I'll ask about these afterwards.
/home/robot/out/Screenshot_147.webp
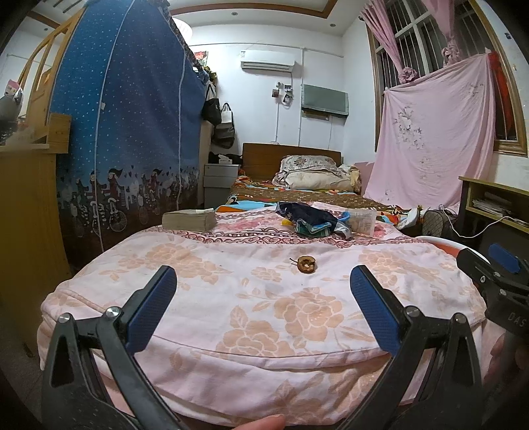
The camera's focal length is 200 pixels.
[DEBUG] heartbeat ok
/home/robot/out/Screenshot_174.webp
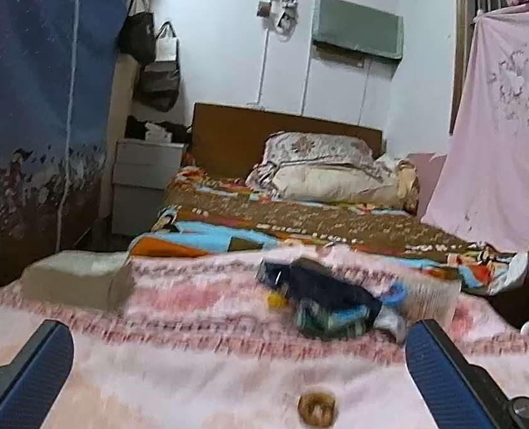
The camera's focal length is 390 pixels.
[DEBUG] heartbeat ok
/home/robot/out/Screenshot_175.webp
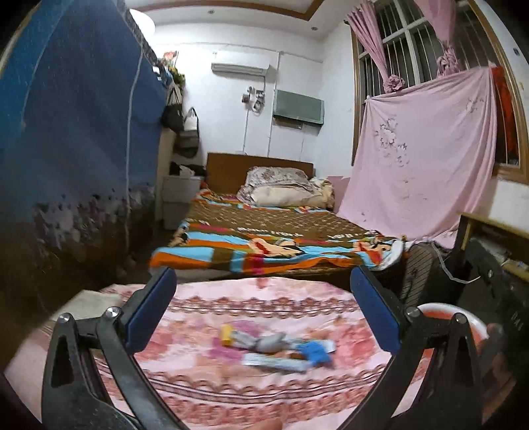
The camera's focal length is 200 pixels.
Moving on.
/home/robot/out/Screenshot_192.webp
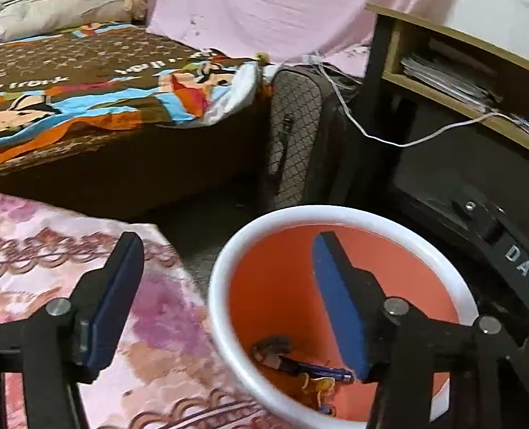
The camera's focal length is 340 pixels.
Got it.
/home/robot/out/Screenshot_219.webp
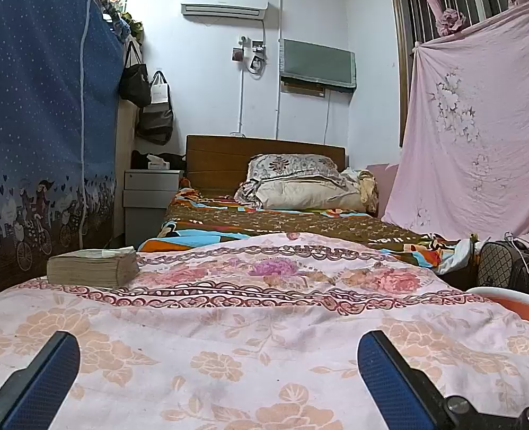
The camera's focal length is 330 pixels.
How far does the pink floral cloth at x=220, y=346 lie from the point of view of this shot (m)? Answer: 0.23 m
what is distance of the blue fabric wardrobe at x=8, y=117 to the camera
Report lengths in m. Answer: 0.67 m
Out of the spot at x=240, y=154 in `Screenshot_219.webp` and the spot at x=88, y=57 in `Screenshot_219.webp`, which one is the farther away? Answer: the spot at x=240, y=154 in `Screenshot_219.webp`
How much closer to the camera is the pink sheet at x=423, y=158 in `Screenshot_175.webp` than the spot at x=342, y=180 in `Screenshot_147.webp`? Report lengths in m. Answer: 1.26 m
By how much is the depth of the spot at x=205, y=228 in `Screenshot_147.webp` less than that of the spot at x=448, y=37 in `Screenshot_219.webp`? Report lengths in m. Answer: 1.17 m
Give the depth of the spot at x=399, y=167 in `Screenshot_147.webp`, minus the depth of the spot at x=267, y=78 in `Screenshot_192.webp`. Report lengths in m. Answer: 0.69 m
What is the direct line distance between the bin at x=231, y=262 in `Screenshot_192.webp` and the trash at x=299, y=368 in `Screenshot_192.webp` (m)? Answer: 0.29 m
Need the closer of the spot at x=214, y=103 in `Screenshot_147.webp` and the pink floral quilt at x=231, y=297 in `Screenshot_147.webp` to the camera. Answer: the pink floral quilt at x=231, y=297 in `Screenshot_147.webp`
